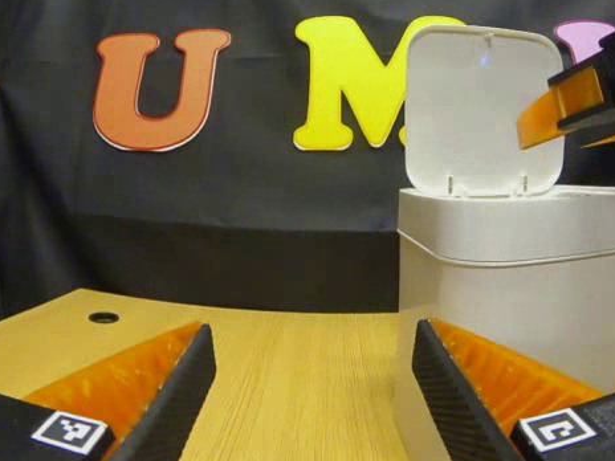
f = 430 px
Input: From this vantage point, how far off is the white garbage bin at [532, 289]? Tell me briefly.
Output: 24.4 cm, roughly.
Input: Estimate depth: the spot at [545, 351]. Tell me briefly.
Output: Close to 25.7 cm.
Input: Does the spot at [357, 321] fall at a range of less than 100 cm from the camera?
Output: Yes.
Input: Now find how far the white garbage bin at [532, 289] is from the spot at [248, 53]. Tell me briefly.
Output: Around 71.5 cm, point to point.
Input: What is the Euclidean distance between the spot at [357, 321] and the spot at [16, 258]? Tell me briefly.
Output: It's about 71.7 cm.
